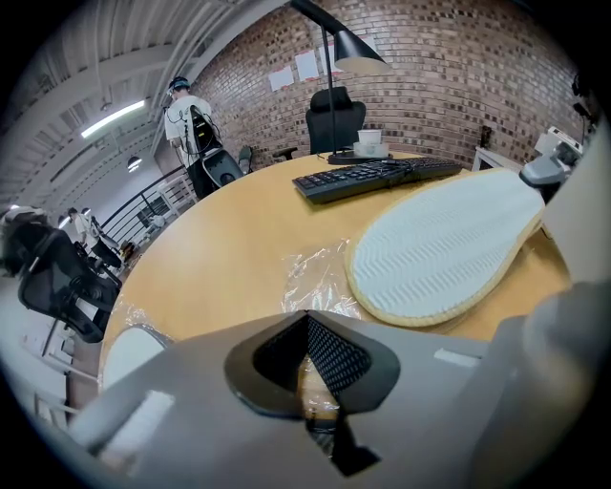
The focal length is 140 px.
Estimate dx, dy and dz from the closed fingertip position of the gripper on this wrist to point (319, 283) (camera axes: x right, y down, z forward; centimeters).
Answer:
(0.5, -1.7, 1.9)

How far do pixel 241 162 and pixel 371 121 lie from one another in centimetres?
206.7

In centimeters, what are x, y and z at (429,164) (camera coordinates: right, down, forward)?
(29.8, -19.1, 25.8)

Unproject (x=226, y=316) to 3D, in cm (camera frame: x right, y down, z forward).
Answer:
(-7.7, 7.2, 12.2)

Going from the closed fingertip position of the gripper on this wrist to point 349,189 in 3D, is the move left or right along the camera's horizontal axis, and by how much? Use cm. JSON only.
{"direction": "right", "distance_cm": 6.4}

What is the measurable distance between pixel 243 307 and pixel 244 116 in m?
2.527

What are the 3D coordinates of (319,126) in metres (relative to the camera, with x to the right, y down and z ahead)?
(0.116, -0.990, 1.017)

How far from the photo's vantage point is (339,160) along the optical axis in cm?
39.0

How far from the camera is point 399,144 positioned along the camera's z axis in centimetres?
105.9

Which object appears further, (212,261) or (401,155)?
(401,155)

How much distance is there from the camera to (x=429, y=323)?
73mm

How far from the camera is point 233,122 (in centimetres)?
173.2

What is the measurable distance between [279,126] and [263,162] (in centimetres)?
65.2

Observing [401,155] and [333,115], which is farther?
[401,155]

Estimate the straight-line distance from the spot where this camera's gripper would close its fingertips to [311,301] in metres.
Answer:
0.010

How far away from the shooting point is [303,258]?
15.7cm

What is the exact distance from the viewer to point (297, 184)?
0.258m

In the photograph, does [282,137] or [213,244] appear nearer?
[213,244]

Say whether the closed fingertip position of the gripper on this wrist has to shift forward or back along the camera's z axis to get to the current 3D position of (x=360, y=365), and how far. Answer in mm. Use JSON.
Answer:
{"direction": "back", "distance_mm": 60}

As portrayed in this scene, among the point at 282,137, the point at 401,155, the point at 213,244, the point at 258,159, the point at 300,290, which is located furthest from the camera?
the point at 258,159

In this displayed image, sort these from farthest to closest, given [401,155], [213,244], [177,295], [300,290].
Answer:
[401,155] → [213,244] → [177,295] → [300,290]

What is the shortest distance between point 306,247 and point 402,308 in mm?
114

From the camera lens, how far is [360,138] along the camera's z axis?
14.54 inches

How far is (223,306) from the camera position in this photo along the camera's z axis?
131 millimetres

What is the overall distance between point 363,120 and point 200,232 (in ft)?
4.083

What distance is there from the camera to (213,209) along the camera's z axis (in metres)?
0.338

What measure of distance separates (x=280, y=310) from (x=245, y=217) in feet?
0.662
